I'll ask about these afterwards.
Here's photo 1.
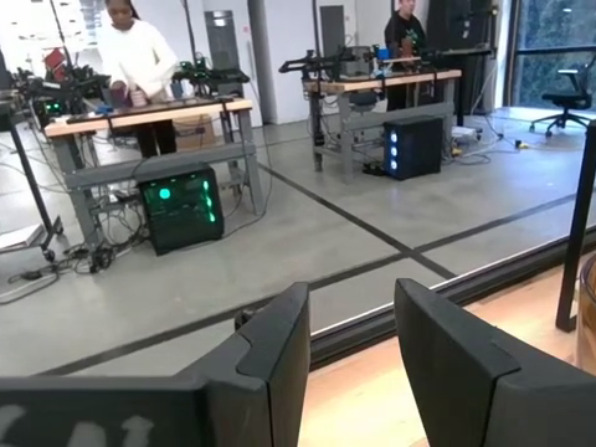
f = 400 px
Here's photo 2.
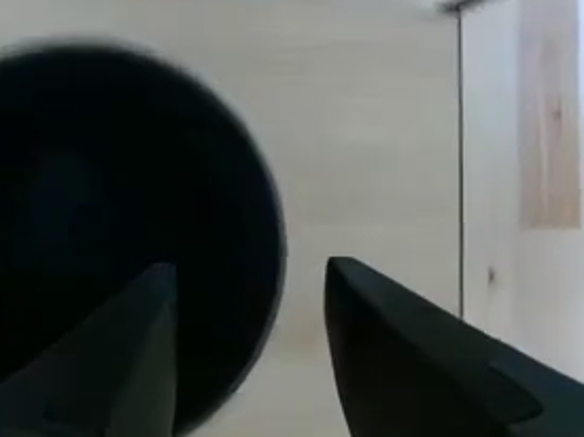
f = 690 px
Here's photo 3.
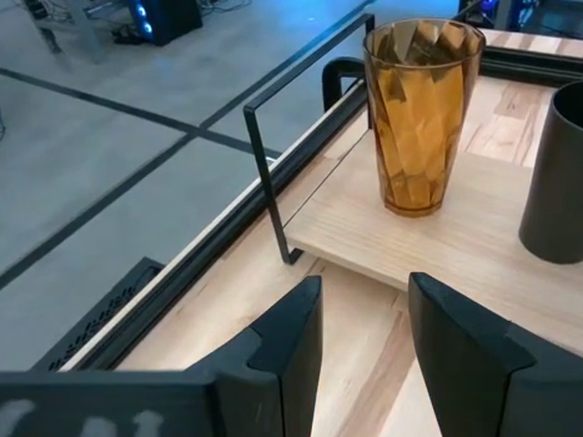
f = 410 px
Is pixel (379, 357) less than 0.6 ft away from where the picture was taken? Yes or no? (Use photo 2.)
yes
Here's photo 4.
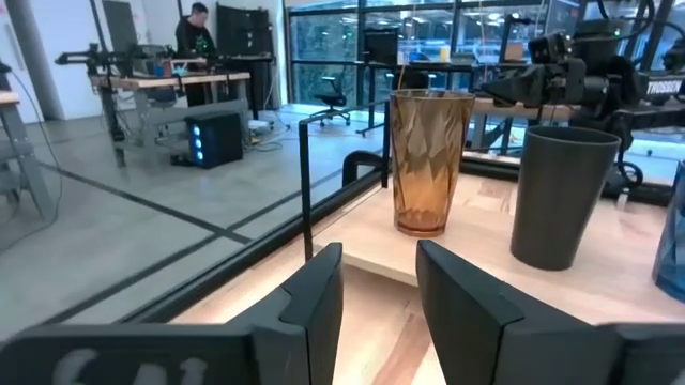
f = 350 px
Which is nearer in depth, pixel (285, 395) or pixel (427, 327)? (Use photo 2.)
pixel (427, 327)
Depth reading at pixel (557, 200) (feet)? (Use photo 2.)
1.2
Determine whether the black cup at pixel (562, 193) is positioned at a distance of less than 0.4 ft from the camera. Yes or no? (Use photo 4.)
no
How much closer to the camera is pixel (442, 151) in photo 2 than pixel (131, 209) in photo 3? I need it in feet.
5.0
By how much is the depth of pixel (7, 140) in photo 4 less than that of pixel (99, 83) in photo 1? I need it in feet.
1.6
